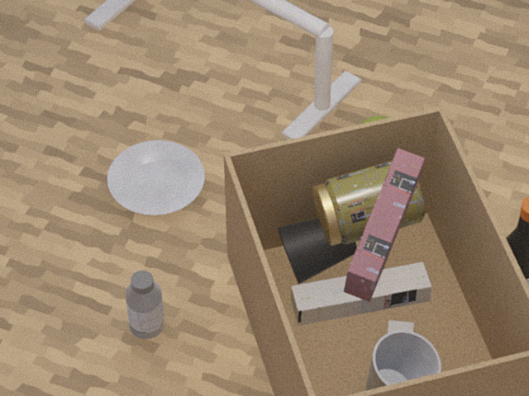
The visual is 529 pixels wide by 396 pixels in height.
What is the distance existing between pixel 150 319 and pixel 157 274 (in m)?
0.115

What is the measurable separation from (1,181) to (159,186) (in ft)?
0.758

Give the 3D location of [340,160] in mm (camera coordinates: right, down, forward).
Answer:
(102, -50, 2145)

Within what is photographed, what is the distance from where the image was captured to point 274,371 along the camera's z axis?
2055 mm

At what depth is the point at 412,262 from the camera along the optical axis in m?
2.236

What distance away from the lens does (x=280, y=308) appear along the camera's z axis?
1.923 meters

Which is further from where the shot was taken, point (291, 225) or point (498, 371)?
point (291, 225)

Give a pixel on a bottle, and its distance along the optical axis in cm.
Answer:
(145,306), 210.4 cm

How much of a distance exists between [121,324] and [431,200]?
0.467 metres

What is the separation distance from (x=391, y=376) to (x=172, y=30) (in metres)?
0.725

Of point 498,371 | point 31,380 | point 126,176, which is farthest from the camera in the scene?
point 126,176

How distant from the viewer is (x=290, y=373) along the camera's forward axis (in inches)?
76.31

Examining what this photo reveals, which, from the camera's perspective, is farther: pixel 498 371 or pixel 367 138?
pixel 367 138

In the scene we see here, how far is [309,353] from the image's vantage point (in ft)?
7.025

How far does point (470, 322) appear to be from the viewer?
7.127 feet

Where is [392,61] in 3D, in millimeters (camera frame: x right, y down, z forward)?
(197, -211, 2484)

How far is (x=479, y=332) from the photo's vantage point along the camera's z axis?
2.161m

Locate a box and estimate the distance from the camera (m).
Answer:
[340,304], 2.152 m

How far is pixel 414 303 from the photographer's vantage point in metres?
2.189
